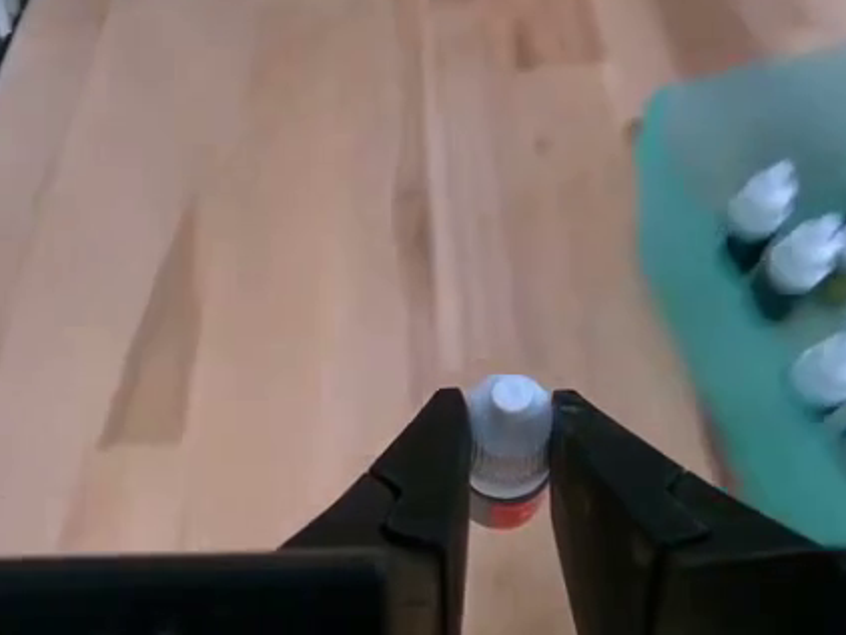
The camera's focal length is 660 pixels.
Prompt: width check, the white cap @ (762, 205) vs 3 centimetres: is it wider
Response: No

